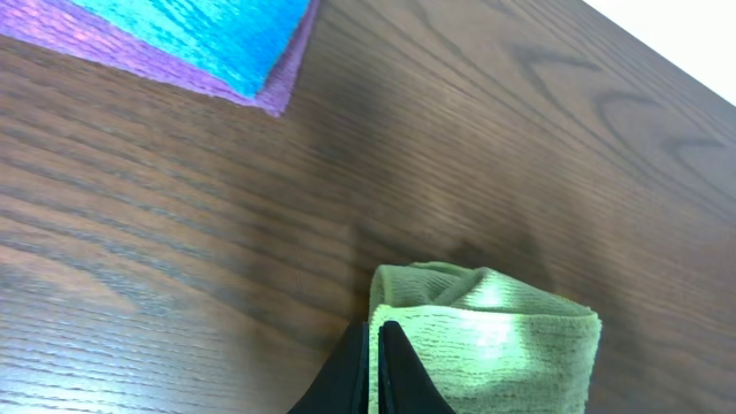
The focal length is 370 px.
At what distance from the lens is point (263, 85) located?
19.5 cm

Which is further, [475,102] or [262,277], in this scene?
[475,102]

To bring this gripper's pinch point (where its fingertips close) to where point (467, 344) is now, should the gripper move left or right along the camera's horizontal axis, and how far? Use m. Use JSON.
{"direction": "right", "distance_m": 0.049}

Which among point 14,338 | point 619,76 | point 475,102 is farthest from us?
point 619,76

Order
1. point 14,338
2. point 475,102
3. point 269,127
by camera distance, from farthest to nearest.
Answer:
point 475,102 → point 269,127 → point 14,338

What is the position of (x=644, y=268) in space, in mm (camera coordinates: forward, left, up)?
(324, -240, -54)

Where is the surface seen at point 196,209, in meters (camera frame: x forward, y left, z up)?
(0.189, 0.089, -0.001)

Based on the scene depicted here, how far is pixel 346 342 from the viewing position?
7.9cm

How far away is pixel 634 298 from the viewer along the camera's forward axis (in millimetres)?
313

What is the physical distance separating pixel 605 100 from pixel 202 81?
339 millimetres

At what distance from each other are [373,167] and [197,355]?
14.0cm

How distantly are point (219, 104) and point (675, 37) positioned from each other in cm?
46.1

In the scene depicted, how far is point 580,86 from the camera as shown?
0.329 metres

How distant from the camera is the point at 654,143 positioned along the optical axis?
14.24 inches

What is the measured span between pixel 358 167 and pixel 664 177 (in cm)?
32.0

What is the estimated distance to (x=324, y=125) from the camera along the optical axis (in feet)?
0.737

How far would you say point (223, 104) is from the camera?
20.2 centimetres

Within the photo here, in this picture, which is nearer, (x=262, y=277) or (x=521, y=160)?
(x=262, y=277)

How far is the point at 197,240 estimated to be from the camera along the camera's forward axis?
0.186m

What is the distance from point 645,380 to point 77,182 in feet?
1.356

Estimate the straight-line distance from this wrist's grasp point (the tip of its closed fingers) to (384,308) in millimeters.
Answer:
75

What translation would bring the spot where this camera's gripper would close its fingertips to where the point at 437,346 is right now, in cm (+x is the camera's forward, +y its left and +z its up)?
(8.4, -3.3, -3.3)

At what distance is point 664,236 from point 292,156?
347 millimetres

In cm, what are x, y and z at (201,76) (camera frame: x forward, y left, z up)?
(18.3, 8.4, 6.5)

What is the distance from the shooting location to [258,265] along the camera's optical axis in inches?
7.72

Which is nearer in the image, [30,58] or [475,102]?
[30,58]

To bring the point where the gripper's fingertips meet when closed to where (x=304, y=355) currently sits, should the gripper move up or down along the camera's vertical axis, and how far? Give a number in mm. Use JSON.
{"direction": "down", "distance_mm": 45}
